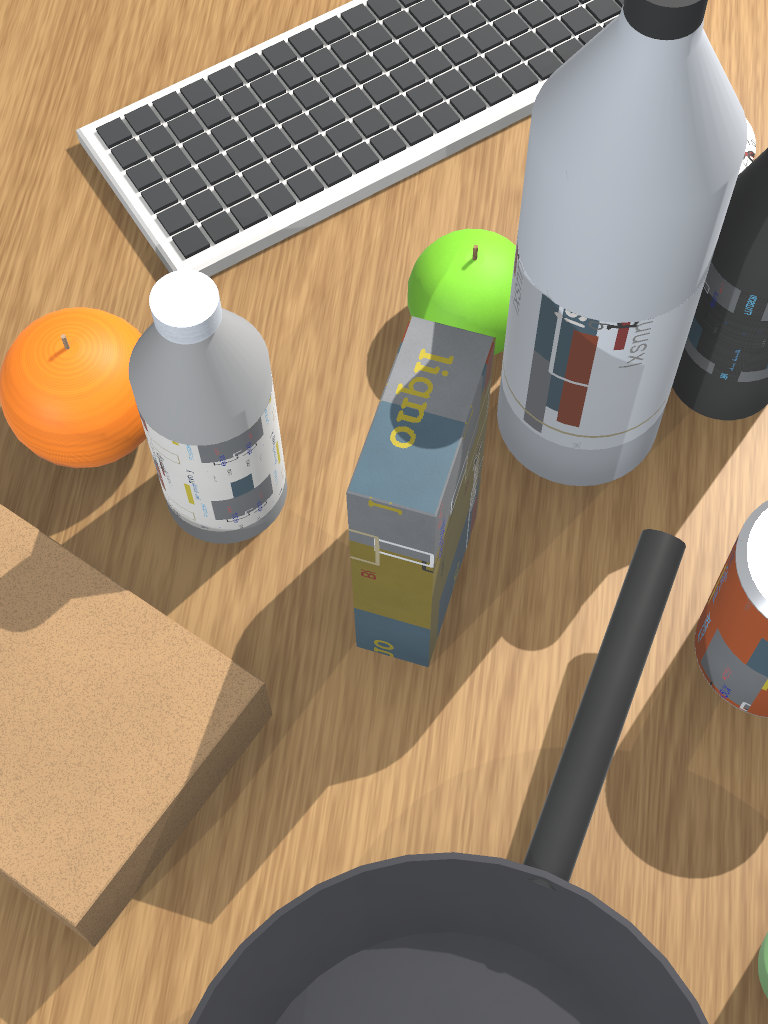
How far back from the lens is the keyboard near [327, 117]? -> About 0.886 m
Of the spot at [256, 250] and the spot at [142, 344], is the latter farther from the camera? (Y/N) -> N
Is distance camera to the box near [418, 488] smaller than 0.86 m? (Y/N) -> Y
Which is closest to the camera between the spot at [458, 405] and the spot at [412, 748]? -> The spot at [458, 405]
